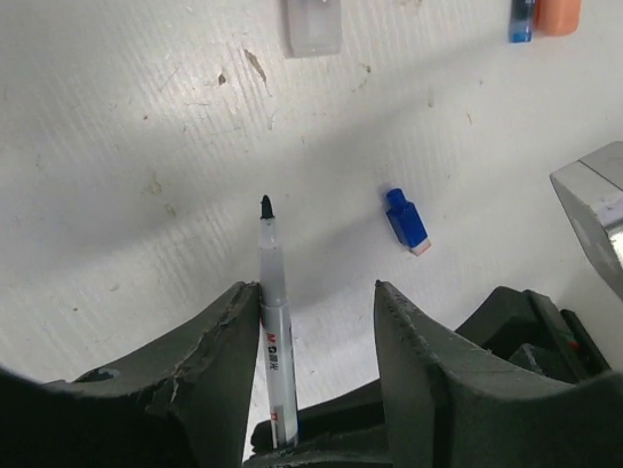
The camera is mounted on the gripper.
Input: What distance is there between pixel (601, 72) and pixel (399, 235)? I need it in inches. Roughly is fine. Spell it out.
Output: Seven inches
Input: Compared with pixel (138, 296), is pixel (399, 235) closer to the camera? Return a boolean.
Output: False
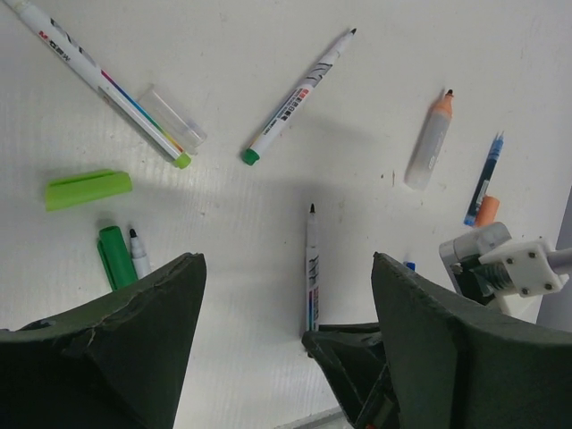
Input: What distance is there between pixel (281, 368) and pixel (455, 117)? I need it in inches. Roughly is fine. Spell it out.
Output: Twelve inches
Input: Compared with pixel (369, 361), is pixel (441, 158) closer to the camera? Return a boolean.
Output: False
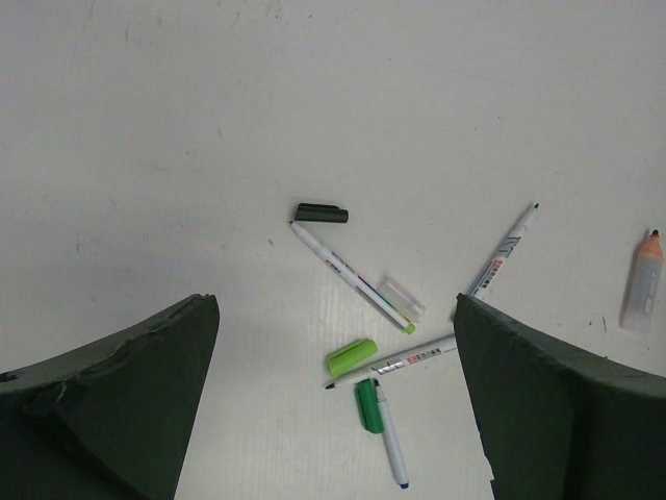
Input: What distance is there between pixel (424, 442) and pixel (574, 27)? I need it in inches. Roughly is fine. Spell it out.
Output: Sixteen inches
